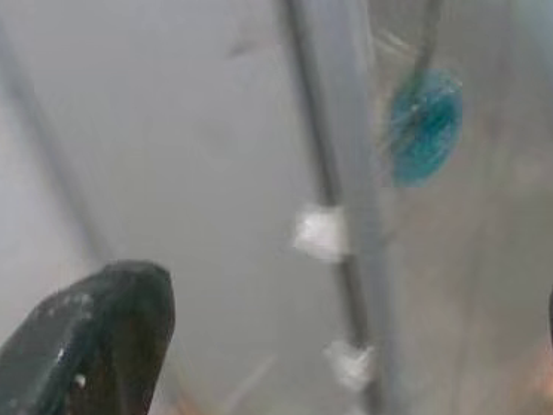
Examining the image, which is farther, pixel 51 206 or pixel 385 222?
pixel 51 206

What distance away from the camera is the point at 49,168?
70.8 centimetres

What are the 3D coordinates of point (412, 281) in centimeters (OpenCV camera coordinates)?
(8.7, 4.8, 37.7)

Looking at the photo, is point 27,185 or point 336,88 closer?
point 336,88

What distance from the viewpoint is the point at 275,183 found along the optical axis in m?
0.384

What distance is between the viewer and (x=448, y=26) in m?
0.340

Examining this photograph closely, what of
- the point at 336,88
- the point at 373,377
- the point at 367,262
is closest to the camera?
the point at 336,88

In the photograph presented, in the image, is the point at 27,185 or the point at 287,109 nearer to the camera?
the point at 287,109

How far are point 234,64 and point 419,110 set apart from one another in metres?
0.108

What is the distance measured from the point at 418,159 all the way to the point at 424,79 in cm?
4.5

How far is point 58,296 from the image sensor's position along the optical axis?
79 millimetres

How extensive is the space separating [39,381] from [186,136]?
1.259ft

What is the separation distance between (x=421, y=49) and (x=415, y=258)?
0.125m

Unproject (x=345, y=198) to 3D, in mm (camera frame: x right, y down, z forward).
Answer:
(40, -5, 345)

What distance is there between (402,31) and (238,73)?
9.7 cm

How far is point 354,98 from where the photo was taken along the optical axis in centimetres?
30.3

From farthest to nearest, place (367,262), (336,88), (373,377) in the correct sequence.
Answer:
1. (373,377)
2. (367,262)
3. (336,88)

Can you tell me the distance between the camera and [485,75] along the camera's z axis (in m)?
0.381

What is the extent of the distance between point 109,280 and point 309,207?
0.290 metres

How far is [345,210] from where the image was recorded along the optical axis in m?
0.350

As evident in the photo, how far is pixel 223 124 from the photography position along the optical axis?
392 millimetres

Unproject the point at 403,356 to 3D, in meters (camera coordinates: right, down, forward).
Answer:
(0.085, 0.100, 0.394)

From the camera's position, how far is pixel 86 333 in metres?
0.070
